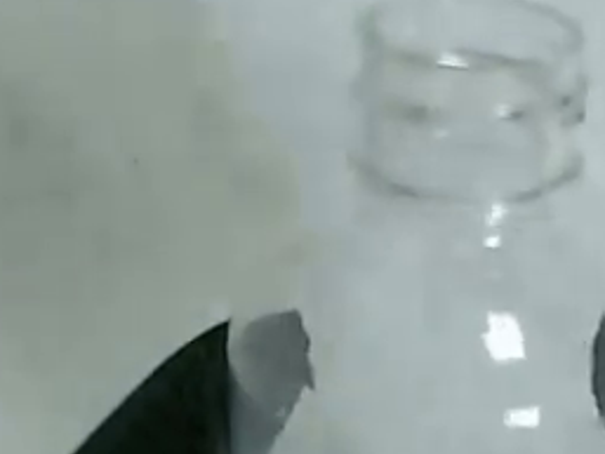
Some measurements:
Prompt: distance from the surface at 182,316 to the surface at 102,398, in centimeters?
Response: ~2.0 cm

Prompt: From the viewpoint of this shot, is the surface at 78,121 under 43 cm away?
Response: yes

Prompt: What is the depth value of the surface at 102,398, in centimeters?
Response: ~19.2 cm

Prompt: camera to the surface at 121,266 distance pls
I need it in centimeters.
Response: ~18.9 cm

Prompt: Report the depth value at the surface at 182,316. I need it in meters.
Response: ~0.189 m

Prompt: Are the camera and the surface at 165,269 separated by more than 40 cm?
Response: no

